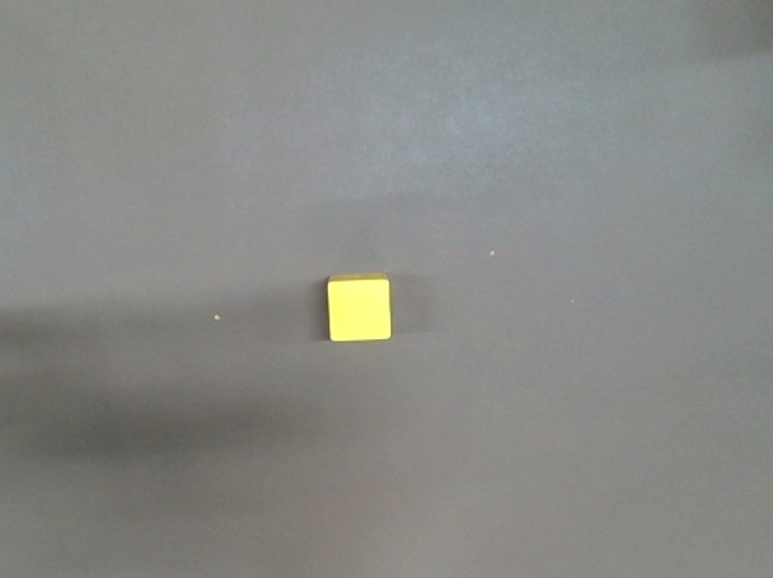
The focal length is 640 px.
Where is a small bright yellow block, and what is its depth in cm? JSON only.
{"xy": [358, 298], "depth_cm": 51.7}
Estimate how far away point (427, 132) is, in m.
0.525
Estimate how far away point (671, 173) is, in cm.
52.2
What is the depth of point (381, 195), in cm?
53.9
